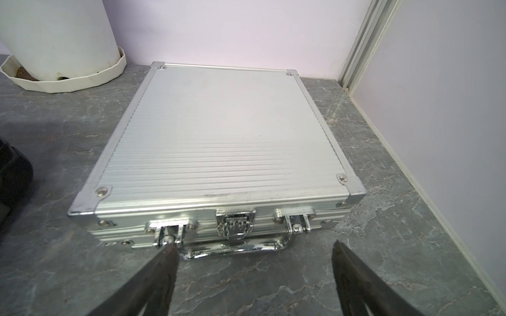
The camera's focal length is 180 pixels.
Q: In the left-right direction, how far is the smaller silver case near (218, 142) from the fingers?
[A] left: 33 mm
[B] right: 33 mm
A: [A] left: 33 mm
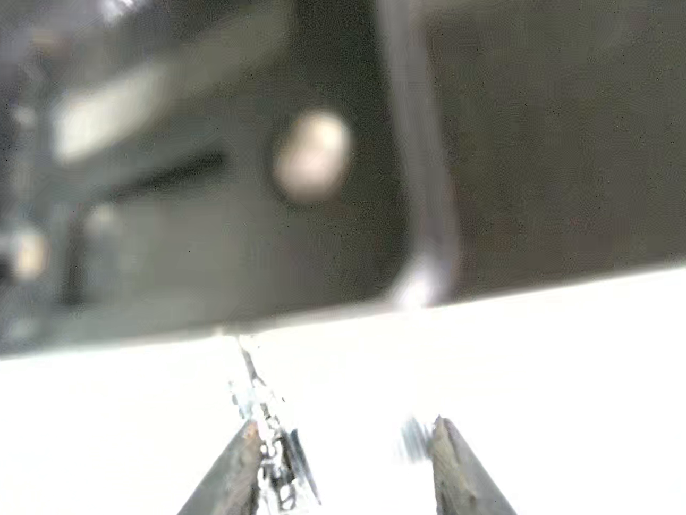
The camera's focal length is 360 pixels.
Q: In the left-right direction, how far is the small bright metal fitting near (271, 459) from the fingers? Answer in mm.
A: left: 18 mm
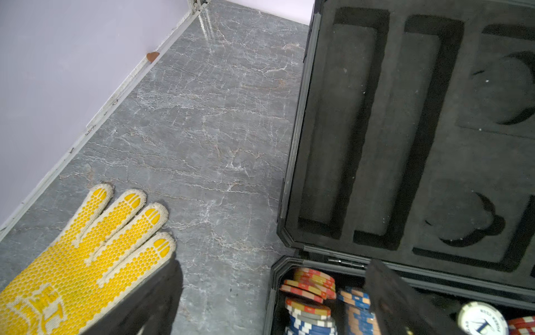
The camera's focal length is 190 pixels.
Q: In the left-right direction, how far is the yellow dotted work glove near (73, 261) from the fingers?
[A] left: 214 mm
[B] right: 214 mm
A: [A] left: 214 mm
